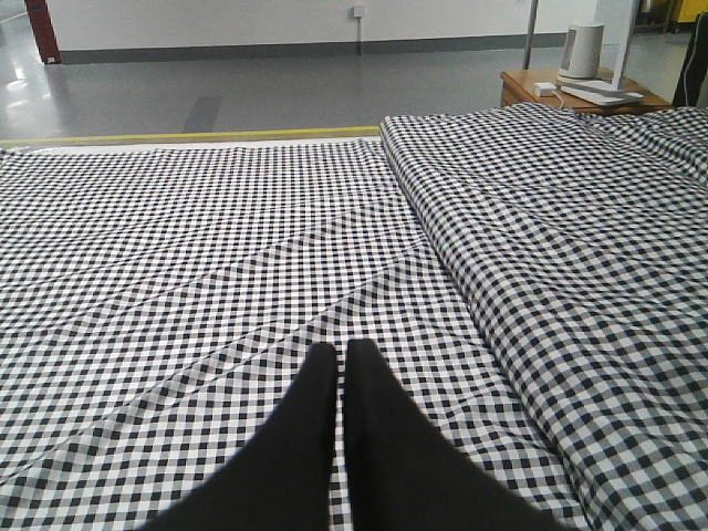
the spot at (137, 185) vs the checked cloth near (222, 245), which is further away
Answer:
The spot at (137, 185)
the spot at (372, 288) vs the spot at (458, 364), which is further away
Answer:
The spot at (372, 288)
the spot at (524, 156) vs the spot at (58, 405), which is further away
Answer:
The spot at (524, 156)
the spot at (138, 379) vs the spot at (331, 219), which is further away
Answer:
The spot at (331, 219)
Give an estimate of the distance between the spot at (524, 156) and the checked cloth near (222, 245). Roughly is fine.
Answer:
64 centimetres
